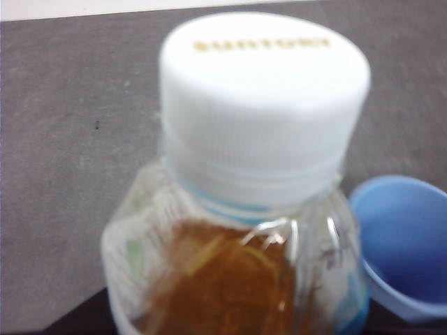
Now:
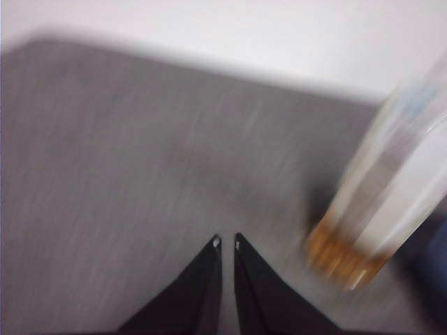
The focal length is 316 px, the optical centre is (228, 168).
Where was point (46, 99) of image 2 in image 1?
out of view
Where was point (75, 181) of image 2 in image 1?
out of view
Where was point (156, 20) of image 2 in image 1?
out of view
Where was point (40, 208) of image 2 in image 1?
out of view
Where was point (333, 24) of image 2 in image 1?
out of view
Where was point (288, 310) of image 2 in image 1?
on the gripper
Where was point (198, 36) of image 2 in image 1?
out of view
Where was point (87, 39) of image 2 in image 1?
out of view
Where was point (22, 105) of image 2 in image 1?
out of view
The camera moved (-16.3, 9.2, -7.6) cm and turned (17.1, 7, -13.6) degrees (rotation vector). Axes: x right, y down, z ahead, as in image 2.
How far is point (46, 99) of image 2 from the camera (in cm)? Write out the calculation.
In image 1: out of view, so can't triangulate
Depth by eye ≈ 44.1 cm
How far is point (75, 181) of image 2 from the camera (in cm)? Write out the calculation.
In image 1: out of view, so can't triangulate
Depth by eye ≈ 32.7 cm
